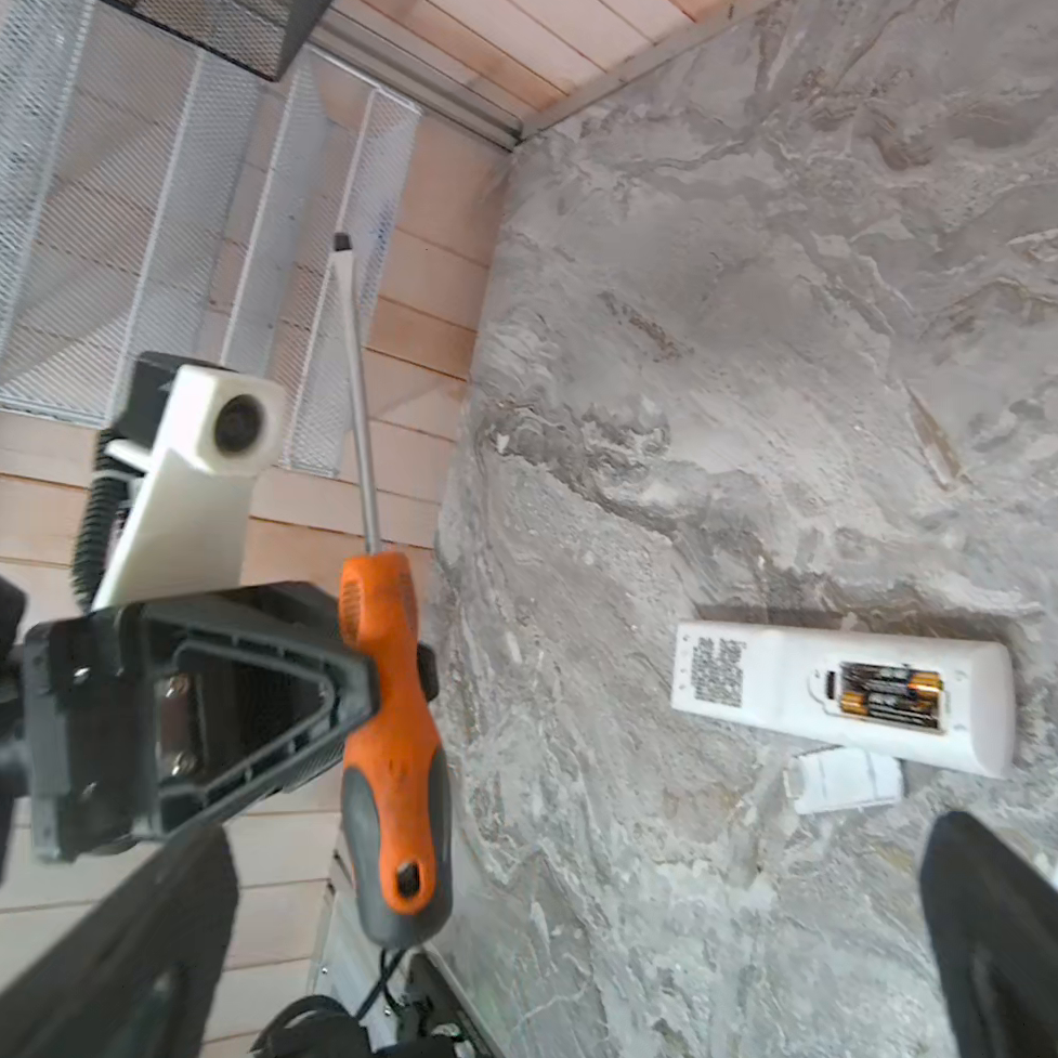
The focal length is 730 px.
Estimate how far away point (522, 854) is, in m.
0.530
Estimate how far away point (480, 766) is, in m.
0.598
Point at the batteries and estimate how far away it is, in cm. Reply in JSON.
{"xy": [886, 691], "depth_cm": 32.2}
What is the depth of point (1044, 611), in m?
0.295
